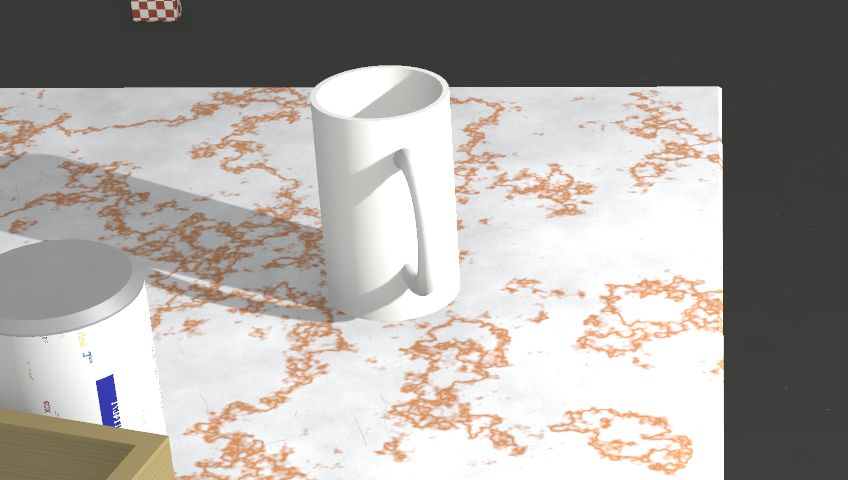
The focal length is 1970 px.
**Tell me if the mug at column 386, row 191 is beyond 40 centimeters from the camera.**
Yes

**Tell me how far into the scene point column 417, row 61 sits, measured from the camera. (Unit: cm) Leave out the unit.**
286.6

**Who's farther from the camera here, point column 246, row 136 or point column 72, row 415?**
point column 246, row 136

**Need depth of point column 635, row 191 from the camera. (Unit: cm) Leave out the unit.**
106.2

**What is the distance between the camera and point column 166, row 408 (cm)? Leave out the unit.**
89.5

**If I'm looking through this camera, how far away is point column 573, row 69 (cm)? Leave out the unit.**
280.5

